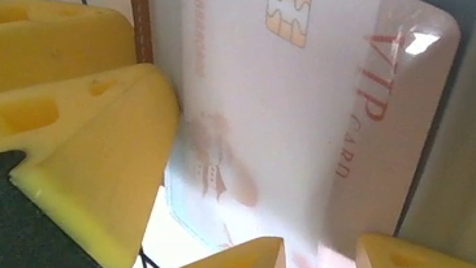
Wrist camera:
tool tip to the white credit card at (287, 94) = 3 centimetres
